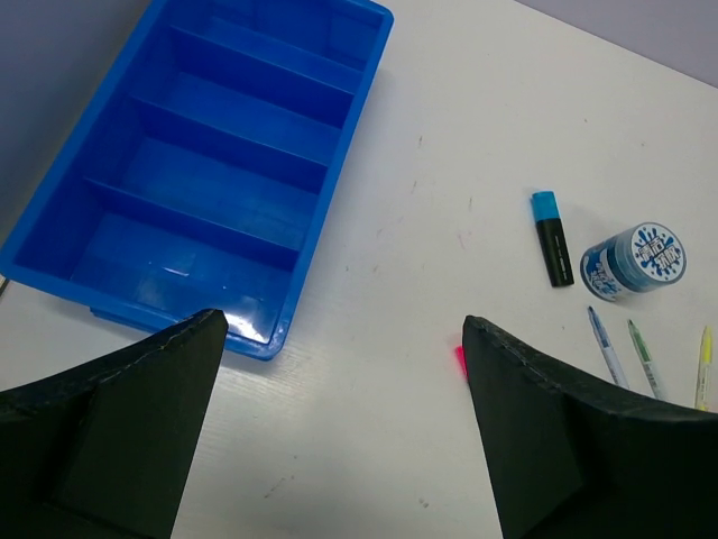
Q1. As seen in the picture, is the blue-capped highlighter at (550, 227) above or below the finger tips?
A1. above

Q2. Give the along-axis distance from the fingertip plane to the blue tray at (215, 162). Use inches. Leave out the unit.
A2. 10.6

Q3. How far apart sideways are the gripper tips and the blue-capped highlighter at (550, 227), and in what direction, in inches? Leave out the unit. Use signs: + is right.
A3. +8.1

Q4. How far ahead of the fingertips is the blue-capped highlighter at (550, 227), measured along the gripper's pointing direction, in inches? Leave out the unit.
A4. 10.0

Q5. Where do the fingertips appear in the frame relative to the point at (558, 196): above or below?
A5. below

